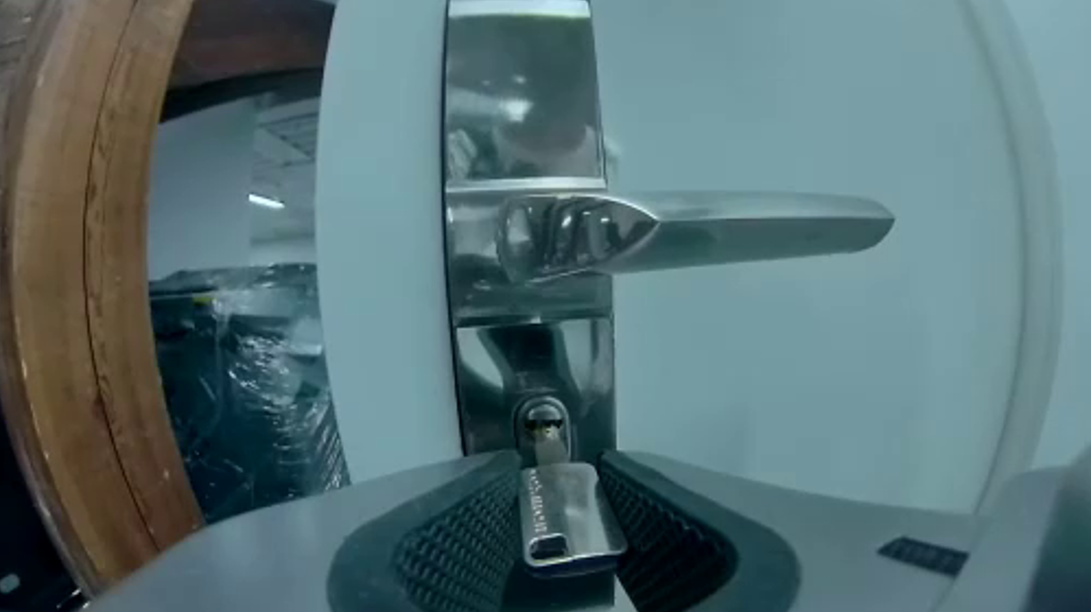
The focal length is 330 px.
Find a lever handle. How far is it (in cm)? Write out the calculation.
Pixel: (602, 241)
Opposite edges: (691, 192), (697, 264)
Size in the image = sqrt((697 - 691)^2 + (264 - 192)^2) = 72 px
Physical size ≈ 1.7 cm
Depth = focal length * physical size / size in the image = 330 * 1.7 / 72 = 7.8 cm
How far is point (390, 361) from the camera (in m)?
0.12
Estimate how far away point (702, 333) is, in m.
0.15
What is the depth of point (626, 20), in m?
0.13
